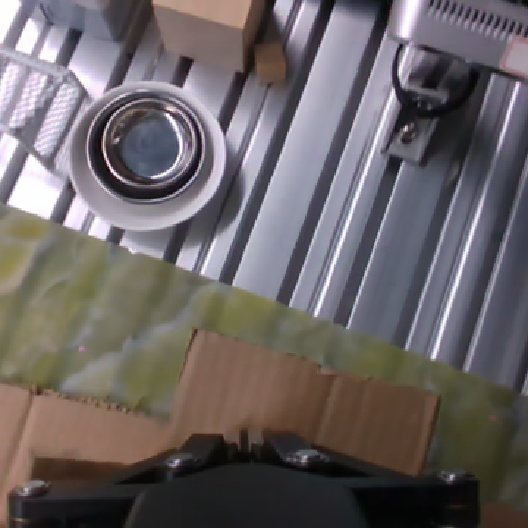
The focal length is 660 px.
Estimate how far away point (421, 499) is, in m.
0.127
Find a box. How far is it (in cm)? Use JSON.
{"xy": [209, 28], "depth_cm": 40.3}
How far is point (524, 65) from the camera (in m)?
0.261
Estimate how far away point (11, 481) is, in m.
0.388
